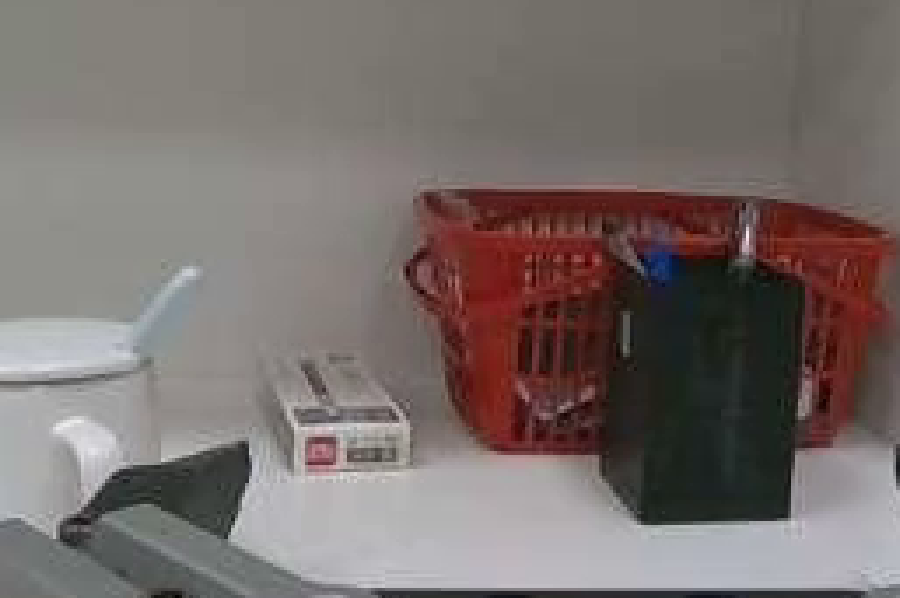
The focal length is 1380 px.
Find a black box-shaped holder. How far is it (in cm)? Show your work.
Position in the image: (695, 389)
Edges: (609, 386), (794, 398)
Size in the image = √((794 − 609)² + (398 − 386)²) = 185 px
Real size ≈ 8.4 cm
Depth = focal length × real size / size in the image = 1380 × 8.4 / 185 = 62.7 cm
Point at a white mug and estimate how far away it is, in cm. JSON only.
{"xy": [22, 428], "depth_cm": 45.1}
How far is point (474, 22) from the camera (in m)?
0.835
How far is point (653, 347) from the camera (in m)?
0.599
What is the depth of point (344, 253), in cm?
83.2
